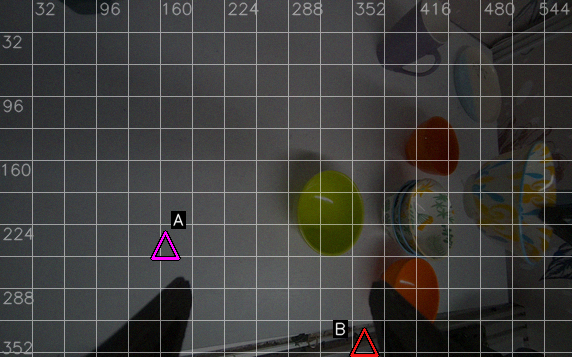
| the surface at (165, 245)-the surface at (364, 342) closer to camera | The surface at (165, 245). |
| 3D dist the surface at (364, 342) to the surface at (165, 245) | 36.1cm. |
